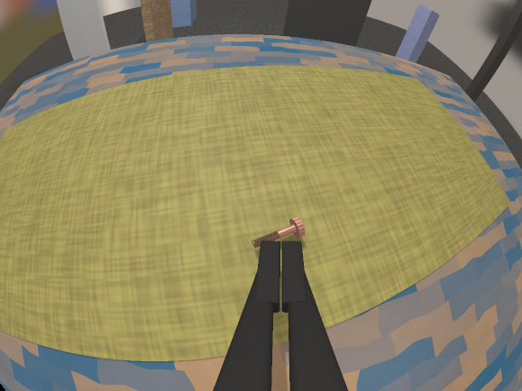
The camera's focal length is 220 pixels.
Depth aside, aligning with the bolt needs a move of 0.7 centimeters to the right and 0.0 centimeters up.
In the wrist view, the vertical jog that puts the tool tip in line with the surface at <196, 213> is 0.4 centimeters up.
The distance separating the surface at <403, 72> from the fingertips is 36.2 centimeters.
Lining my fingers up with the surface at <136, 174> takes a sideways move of 10.3 centimeters to the left.
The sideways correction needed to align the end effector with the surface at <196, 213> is 5.2 centimeters to the left.
